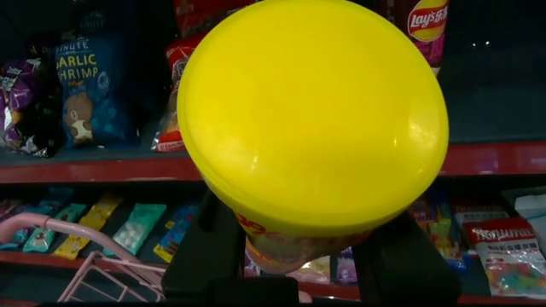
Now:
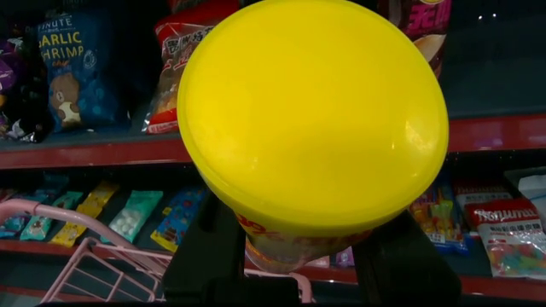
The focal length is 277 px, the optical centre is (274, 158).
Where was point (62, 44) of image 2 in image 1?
[78, 66]
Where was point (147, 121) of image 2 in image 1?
[156, 140]
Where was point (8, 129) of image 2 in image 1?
[22, 144]
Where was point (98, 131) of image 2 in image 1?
[108, 148]
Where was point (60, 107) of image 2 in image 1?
[74, 124]
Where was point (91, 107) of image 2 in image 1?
[103, 125]
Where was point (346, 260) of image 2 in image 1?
[347, 277]
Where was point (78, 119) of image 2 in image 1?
[90, 136]
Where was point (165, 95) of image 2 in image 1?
[175, 115]
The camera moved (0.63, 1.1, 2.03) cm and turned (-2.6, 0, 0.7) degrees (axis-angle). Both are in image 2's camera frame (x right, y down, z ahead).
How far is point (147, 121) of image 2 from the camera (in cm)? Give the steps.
Same point in image 1: (156, 140)
Lens distortion: small
Corrected for the turn = (156, 140) rotated by (2.6, 0, -0.7) degrees = (155, 129)
Disparity in x = 155 − 147 = 8 px, too small to triangulate
Depth ≈ 48.3 cm
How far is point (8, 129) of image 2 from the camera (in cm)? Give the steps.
Same point in image 1: (22, 144)
Lens distortion: too large to triangulate
Depth ≈ 56.2 cm
